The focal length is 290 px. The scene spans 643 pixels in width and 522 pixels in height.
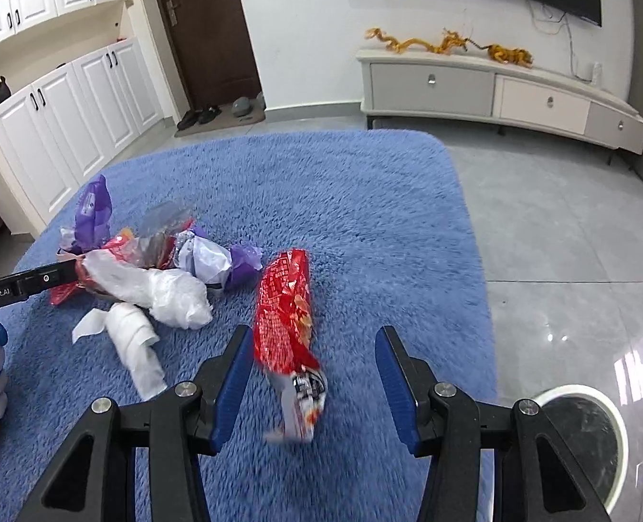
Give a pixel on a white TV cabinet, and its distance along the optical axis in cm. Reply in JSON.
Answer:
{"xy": [489, 86], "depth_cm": 100.6}

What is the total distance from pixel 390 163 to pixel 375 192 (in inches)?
1.94

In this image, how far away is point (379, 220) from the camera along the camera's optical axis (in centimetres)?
21.1

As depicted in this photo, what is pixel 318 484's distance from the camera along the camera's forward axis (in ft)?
0.340

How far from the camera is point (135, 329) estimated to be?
143 millimetres

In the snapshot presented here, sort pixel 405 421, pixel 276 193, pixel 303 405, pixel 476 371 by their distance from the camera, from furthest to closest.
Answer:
1. pixel 276 193
2. pixel 476 371
3. pixel 303 405
4. pixel 405 421

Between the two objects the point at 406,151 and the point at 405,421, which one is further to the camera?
the point at 406,151

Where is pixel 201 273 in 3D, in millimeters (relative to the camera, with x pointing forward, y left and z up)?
(168, 73, -8)

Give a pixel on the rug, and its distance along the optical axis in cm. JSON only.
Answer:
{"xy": [355, 200], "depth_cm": 23.0}

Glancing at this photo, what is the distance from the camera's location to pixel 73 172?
1345 millimetres

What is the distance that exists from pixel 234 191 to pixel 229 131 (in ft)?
5.680

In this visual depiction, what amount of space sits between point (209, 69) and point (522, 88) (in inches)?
89.85

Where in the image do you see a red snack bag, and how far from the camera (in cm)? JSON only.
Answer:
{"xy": [286, 315], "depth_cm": 14.5}

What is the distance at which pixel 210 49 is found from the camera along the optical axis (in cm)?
182.0

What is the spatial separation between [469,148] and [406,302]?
1314mm

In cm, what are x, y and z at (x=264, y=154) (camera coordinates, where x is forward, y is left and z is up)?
(30.8, 6.3, 11.8)

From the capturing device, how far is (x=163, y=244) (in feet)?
0.592

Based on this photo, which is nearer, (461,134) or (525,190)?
(525,190)

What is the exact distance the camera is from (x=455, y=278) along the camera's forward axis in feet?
0.551

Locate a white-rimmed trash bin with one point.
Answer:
[589, 434]

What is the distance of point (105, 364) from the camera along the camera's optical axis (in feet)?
0.506
